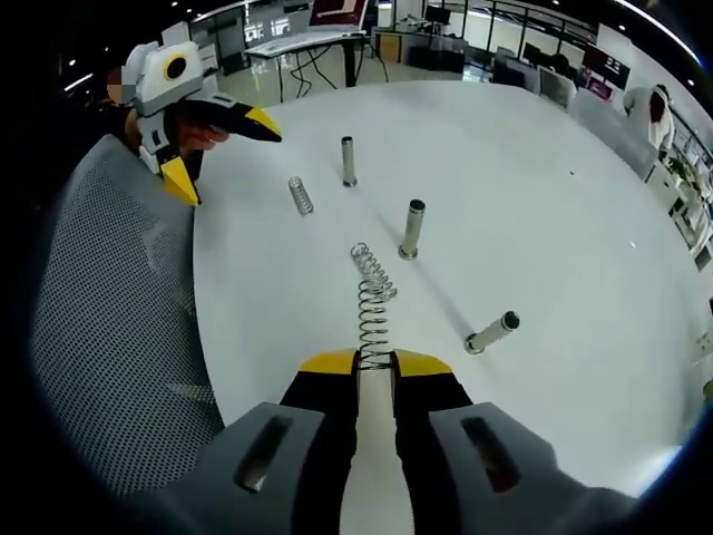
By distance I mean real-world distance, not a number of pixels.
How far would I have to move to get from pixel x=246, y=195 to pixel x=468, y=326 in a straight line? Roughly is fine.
~0.29m

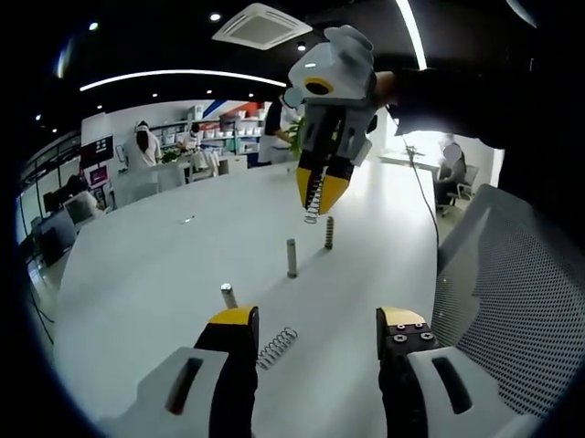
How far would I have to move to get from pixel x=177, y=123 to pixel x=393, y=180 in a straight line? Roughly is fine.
~3.92m

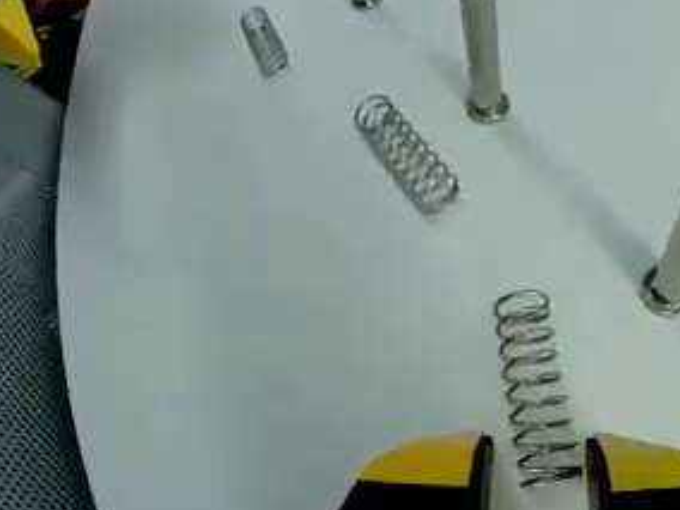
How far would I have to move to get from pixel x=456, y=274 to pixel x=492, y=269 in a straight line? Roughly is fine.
~0.01m

